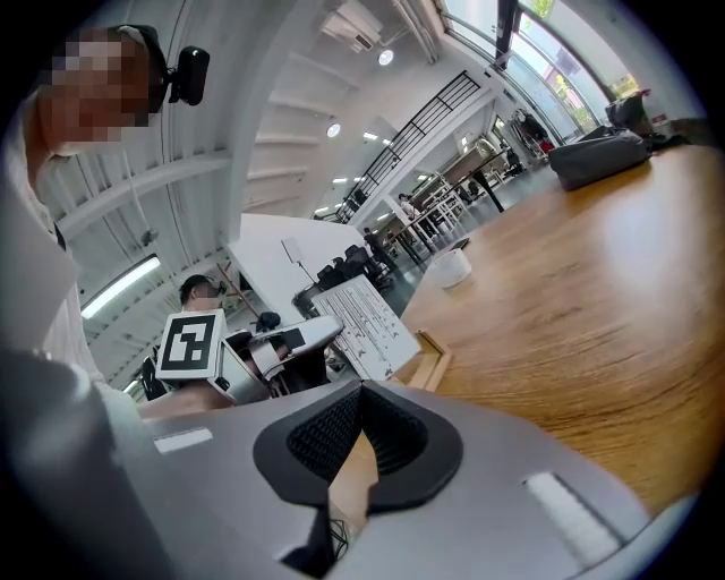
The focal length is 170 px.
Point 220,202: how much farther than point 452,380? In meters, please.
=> Point 220,202 is 1.432 m farther back.
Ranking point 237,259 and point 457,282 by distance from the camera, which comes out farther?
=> My answer is point 237,259.
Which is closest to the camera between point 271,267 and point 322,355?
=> Point 322,355, I think.
